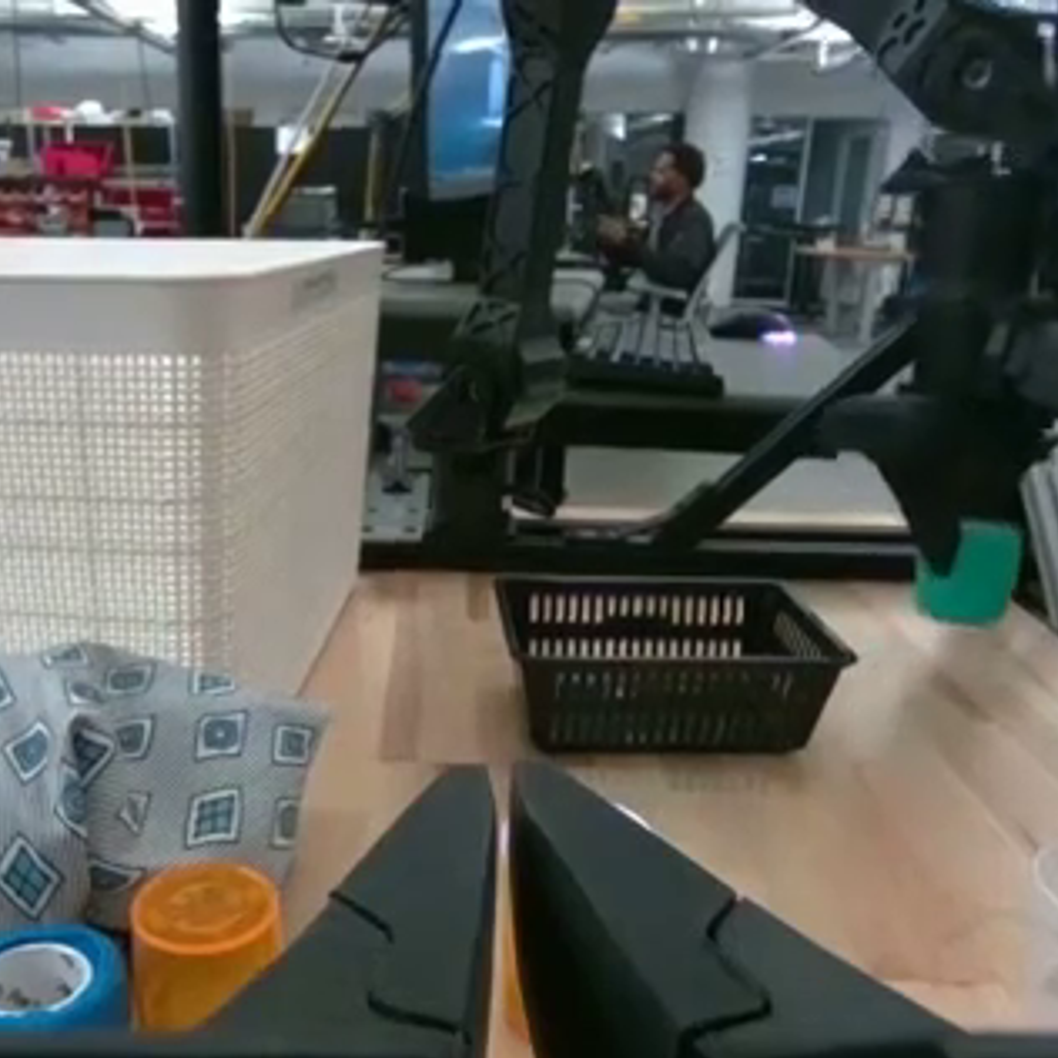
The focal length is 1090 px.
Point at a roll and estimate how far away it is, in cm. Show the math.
Location: (965, 597)
Edge pixels: (962, 625), (974, 519)
Size in the image = √((974 - 962)² + (625 - 519)²) = 107 px
Actual size ≈ 6.2 cm
Distance from the camera = focal length × actual size / size in the image = 1090 × 6.2 / 107 = 63.2 cm
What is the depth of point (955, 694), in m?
0.594
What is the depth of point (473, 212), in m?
1.279
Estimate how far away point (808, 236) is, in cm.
415.1
